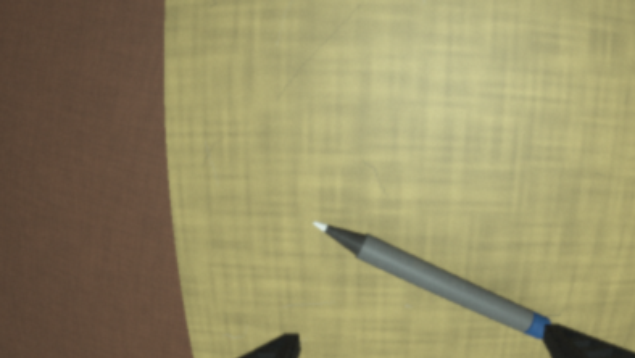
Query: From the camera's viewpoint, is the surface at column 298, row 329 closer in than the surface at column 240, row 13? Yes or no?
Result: no
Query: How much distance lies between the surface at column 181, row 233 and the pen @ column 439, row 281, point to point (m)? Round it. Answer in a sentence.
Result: In the real scene, the surface at column 181, row 233 and the pen @ column 439, row 281 are separated by 0.10 meters, point to point.
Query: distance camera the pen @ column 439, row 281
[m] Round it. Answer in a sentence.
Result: The distance from the camera to the pen @ column 439, row 281 is 0.16 meters.
